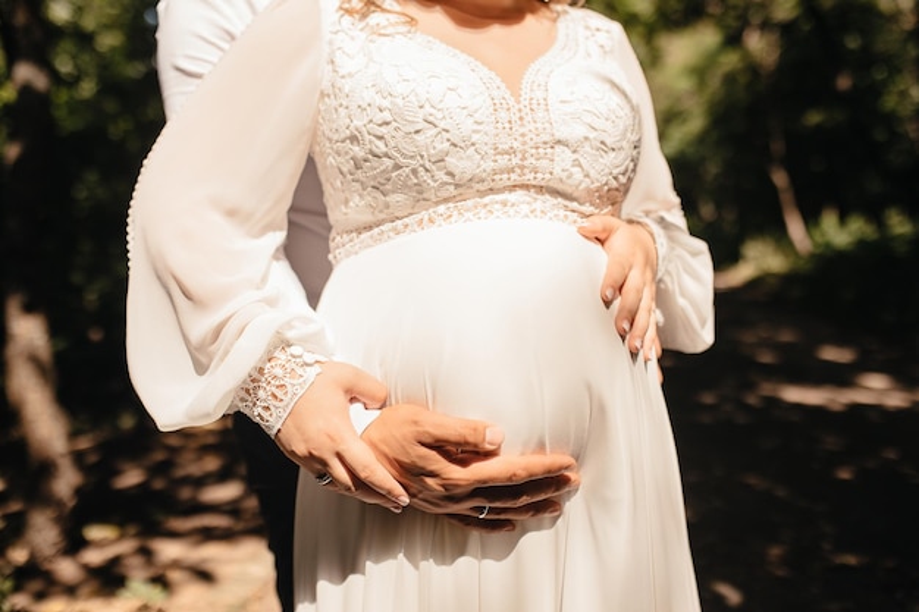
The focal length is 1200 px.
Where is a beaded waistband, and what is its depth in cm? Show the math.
Position in the image: (455, 217)
Endpoints: (329, 241), (608, 212)
Size in pixels = √((608 − 329)² + (241 − 212)²) = 281 px
True size ≈ 28.3 cm
Distance from the camera = focal length × true size ÷ size in pixels = 1200 × 28.3 ÷ 281 = 120.9 cm
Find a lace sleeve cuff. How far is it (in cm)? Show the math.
Position in the image: (276, 385)
Endpoints: (250, 417), (306, 351)
Size in pixels = √((306 − 250)² + (417 − 351)²) = 87 px
True size ≈ 8.2 cm
Distance from the camera = focal length × true size ÷ size in pixels = 1200 × 8.2 ÷ 87 = 113.1 cm
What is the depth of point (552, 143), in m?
1.202
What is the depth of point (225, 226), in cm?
115.3
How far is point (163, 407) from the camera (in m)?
1.173
